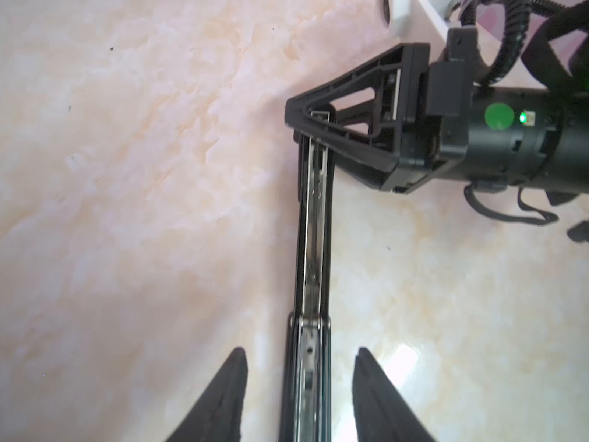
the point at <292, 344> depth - 175 millimeters
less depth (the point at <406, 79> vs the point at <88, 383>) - the point at <406, 79>
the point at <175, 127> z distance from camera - 224 millimeters
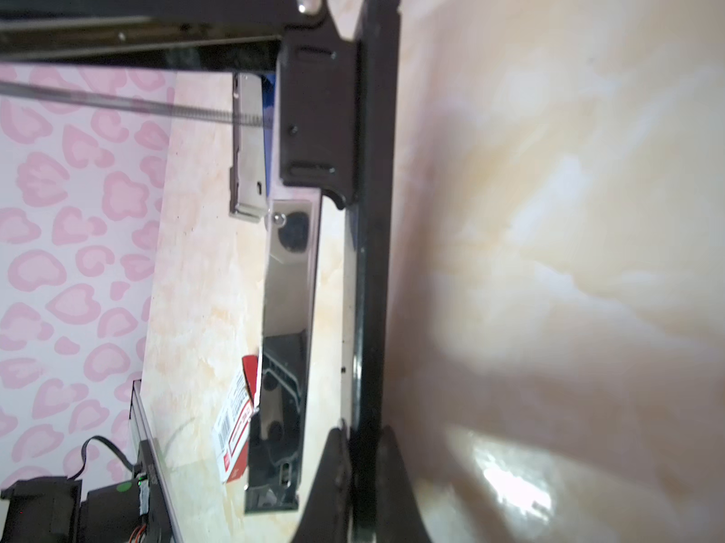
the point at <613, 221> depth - 70 millimeters
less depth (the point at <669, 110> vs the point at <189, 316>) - the point at <669, 110>
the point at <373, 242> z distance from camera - 80 millimeters
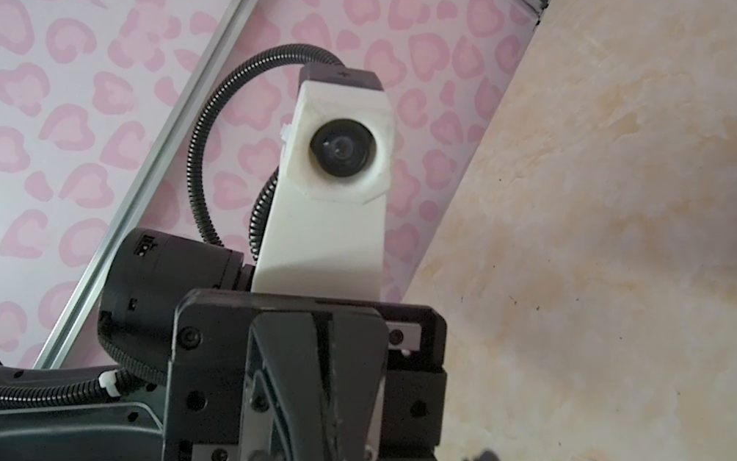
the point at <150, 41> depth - 667 millimeters
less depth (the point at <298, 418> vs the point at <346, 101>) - the point at <298, 418>
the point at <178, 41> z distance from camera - 677 millimeters
